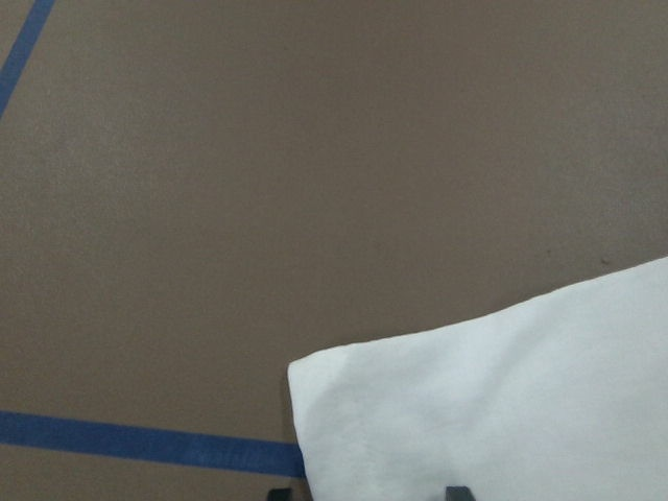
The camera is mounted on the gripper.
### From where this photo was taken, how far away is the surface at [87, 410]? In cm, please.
Roughly 16.2 centimetres from the viewpoint.

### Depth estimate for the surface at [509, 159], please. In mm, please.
The surface at [509, 159] sits about 200 millimetres away.

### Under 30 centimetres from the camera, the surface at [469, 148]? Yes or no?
yes

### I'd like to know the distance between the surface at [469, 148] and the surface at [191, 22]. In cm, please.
Estimated: 14.4 centimetres.

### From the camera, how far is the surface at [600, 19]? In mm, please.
231 millimetres from the camera.

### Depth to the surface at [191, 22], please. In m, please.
Estimated at 0.232 metres.

